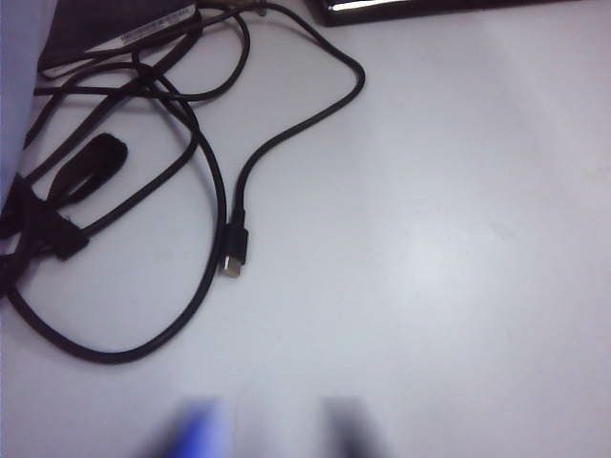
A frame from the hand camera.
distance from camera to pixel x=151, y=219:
19.8cm.
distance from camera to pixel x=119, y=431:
14.2cm.
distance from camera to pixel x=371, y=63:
27.9cm.
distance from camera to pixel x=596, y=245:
19.0cm.
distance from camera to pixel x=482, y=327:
16.6cm.
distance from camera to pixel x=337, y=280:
17.9cm.
